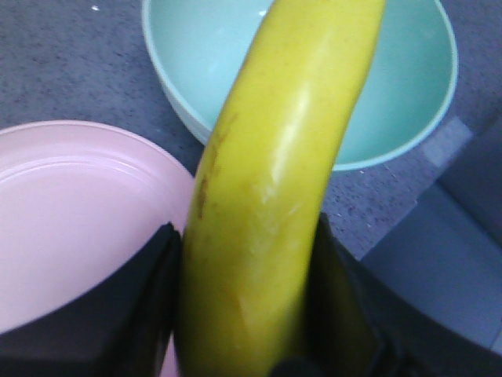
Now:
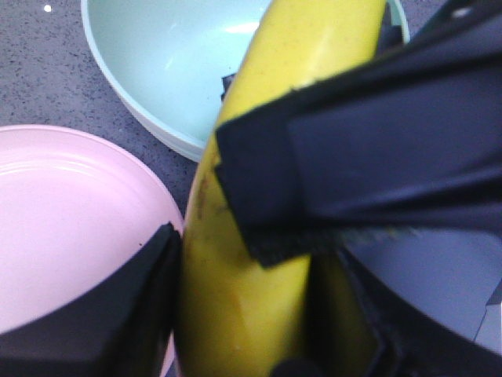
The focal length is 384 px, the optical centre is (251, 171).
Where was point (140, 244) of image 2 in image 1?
hidden
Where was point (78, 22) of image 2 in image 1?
[124, 22]
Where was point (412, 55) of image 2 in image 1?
moved
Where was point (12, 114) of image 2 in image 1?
[54, 108]
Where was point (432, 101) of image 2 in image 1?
out of view
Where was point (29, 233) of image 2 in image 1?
[65, 226]
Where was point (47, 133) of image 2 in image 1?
[89, 129]
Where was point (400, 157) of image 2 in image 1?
out of view
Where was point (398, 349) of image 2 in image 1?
on the gripper
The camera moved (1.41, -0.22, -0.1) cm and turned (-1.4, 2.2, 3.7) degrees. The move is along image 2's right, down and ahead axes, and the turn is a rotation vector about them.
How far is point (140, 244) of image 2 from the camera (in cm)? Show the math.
In image 1: hidden, so can't triangulate
Depth ≈ 25.5 cm
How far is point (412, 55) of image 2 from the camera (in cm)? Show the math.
In image 1: it moved, so can't triangulate
Depth ≈ 6.1 cm
